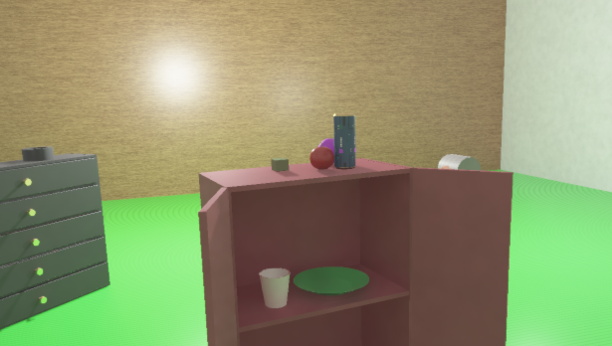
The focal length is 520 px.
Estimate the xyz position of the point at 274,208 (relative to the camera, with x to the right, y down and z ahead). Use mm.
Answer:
(-85, 95, 1383)

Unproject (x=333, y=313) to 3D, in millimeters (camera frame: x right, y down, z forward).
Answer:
(81, 412, 1502)

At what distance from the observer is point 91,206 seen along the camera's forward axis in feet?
7.263

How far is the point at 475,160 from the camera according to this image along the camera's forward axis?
5.368ft

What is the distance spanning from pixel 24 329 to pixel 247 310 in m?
1.162

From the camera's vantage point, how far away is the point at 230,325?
1.038 meters

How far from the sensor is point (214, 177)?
120.9 cm

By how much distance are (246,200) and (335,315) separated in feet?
1.482

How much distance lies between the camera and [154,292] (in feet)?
7.289

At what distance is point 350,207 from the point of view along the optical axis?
1482 millimetres

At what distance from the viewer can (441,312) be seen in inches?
49.91

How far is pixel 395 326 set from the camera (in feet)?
4.505

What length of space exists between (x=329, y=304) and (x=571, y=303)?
123.0 centimetres

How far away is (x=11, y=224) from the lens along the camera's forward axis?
6.274 ft

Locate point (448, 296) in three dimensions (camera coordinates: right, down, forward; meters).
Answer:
(0.346, 0.302, 1.253)
